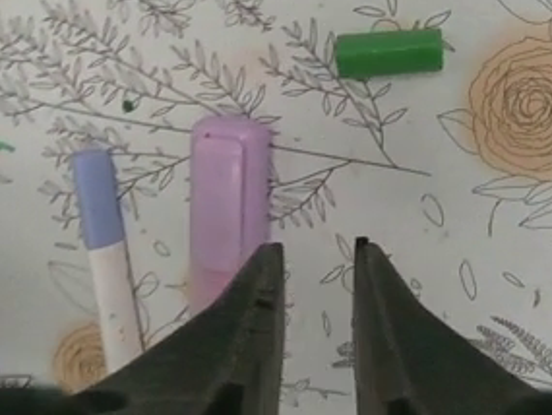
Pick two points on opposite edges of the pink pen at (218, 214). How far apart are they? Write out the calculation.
Actual size ≈ 2.3 cm
Opposite edges: (190, 214), (268, 214)
Apparent size = 268 − 190 = 78 px
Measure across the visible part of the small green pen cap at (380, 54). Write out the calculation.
Actual size ≈ 3.0 cm
Opposite edges: (335, 58), (441, 49)
Apparent size = √((441 − 335)² + (58 − 49)²) = 106 px
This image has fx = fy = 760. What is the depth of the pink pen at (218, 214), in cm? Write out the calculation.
Distance from the camera = focal length × actual size ÷ apparent size = 760 × 2.3 ÷ 78 = 22.4 cm
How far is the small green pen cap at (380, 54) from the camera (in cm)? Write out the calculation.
Distance from the camera = focal length × actual size ÷ apparent size = 760 × 3.0 ÷ 106 = 21.5 cm
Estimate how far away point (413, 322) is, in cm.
10.2
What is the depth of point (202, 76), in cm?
23.5
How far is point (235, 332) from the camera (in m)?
0.097
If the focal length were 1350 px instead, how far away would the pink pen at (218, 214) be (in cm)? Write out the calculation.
Distance from the camera = focal length × actual size ÷ apparent size = 1350 × 2.3 ÷ 78 = 39.8 cm
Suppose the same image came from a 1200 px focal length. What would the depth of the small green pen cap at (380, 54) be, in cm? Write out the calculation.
Distance from the camera = focal length × actual size ÷ apparent size = 1200 × 3.0 ÷ 106 = 34.0 cm
